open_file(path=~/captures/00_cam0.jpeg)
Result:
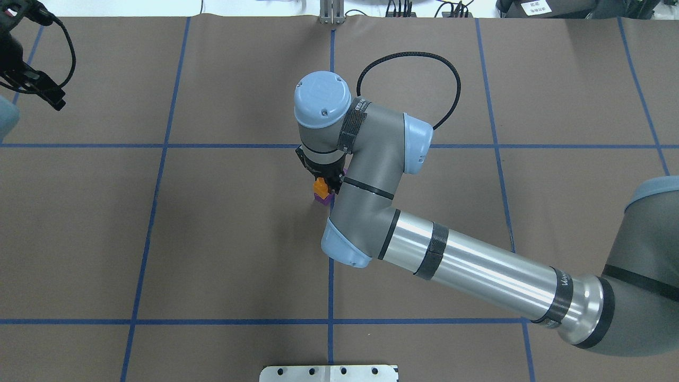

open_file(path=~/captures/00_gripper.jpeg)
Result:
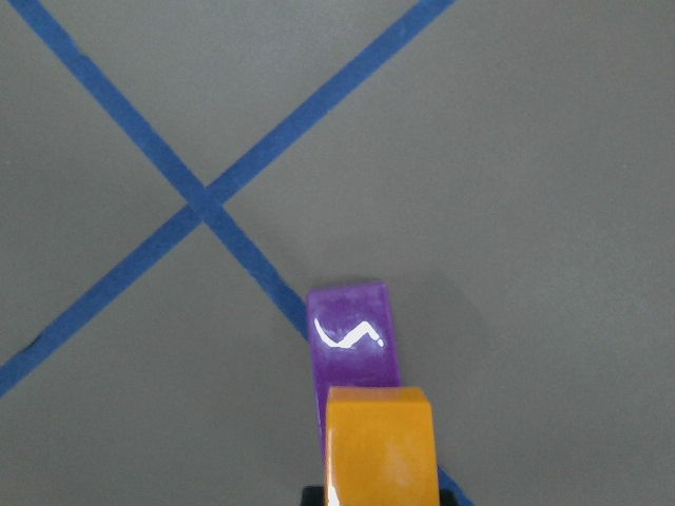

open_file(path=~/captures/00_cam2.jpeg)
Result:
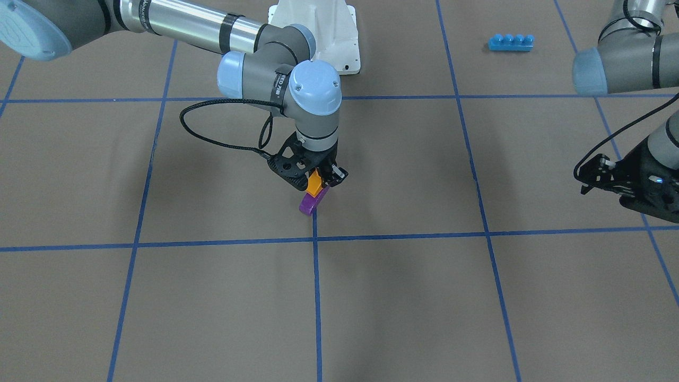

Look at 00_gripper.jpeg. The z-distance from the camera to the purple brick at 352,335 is 0.186 meters.
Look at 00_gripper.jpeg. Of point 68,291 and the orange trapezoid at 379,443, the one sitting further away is point 68,291.
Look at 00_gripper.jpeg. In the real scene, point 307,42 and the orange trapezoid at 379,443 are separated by 0.157 meters, point to point.
